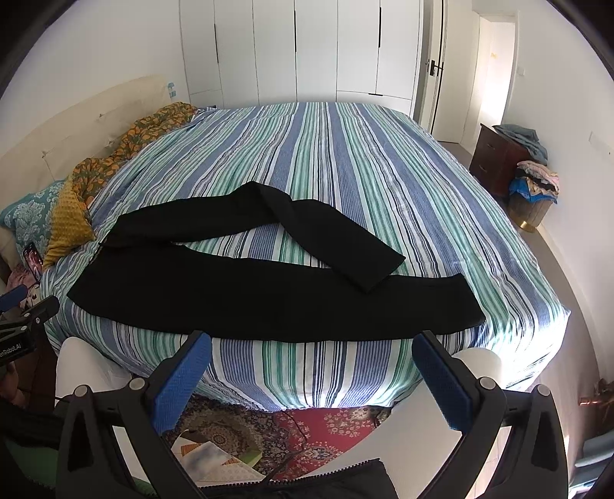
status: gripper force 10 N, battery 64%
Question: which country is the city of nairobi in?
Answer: kenya

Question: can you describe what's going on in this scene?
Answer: it's a bedroom seen through a wide-angle camera, with a pair of black and blue gripper fingers at the bottom. a black pair of trousers is laid out on a bed with a striped cover, one leg folded over. there are white cupboards behind it and a dark wooden piece of furniture with folded clothes near it on the right.

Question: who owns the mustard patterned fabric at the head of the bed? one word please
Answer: unknown

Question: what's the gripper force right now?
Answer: 10 N

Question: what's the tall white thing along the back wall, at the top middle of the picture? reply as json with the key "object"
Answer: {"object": "wardrobe"}

Question: Work out how far the bed seen at x=345, y=154 is from the point seen at x=326, y=426.
Answer: 936 millimeters

